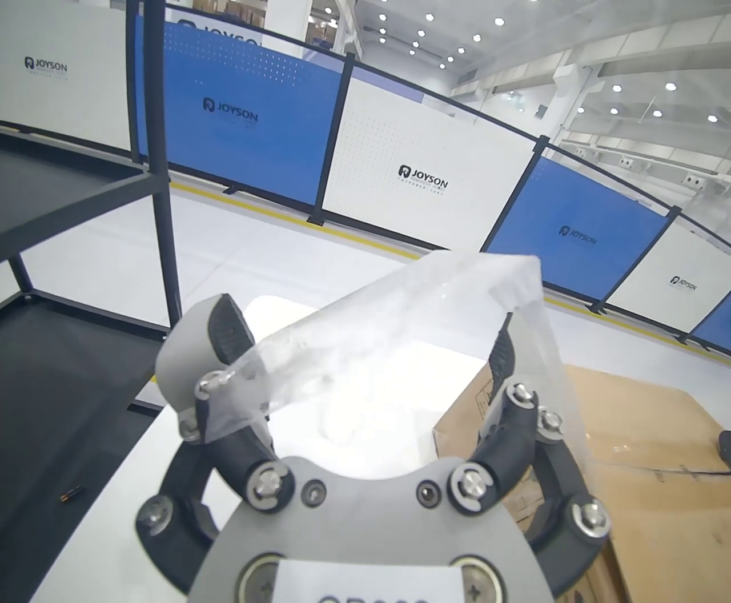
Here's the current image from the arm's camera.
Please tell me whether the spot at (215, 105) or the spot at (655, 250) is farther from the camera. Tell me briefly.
I'd go with the spot at (655, 250).
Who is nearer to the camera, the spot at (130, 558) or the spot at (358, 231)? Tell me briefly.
It's the spot at (130, 558).
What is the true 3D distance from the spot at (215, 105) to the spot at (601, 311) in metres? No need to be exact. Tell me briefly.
Somewhere around 3.9 m.
